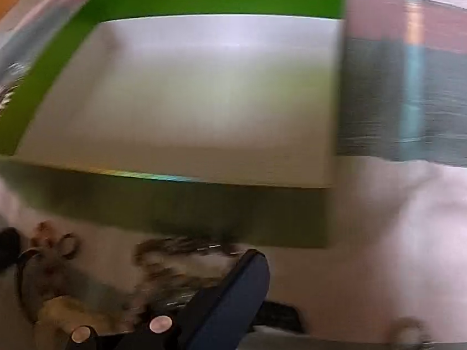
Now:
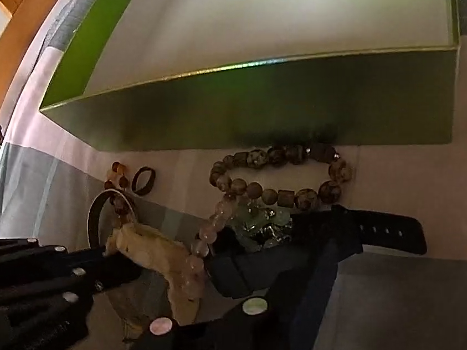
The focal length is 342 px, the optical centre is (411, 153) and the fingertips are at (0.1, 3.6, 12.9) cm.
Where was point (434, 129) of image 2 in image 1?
[314, 238]
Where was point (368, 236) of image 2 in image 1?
[259, 319]
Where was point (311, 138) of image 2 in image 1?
[216, 232]
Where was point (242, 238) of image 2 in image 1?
[158, 310]
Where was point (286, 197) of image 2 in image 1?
[195, 282]
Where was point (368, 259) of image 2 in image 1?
[261, 336]
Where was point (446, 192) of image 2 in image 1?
[323, 288]
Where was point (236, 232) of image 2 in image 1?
[153, 307]
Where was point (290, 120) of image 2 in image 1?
[199, 218]
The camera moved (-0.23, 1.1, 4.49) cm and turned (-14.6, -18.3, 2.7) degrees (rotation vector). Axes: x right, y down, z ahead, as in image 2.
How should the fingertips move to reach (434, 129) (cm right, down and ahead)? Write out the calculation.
In image 1: (314, 238)
Lens distortion: too large to triangulate
Depth by eye ≈ 15.9 cm
Right of the camera = (x - centre x) * depth / focal length = (434 - 411) * 15.9 / 342 = 1.1 cm
Down from the camera = (y - centre y) * depth / focal length = (129 - 153) * 15.9 / 342 = -1.1 cm
From the fingertips = (right, down, depth) - fingertips = (1.1, -1.1, 15.9) - (0.1, 3.6, 12.9) = (1.0, -4.7, 3.0) cm
If I closed now, would that point be between the fingertips? no
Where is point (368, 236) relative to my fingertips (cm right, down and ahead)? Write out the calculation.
In image 1: (259, 319)
Lens distortion: too large to triangulate
Depth by eye ≈ 14.2 cm
Right of the camera = (x - centre x) * depth / focal length = (368 - 411) * 14.2 / 342 = -1.8 cm
Down from the camera = (y - centre y) * depth / focal length = (236 - 153) * 14.2 / 342 = 3.4 cm
From the fingertips = (right, down, depth) - fingertips = (-1.8, 3.4, 14.2) - (0.1, 3.6, 12.9) = (-1.9, -0.2, 1.3) cm
If I closed now, would that point be between the fingertips? maybe
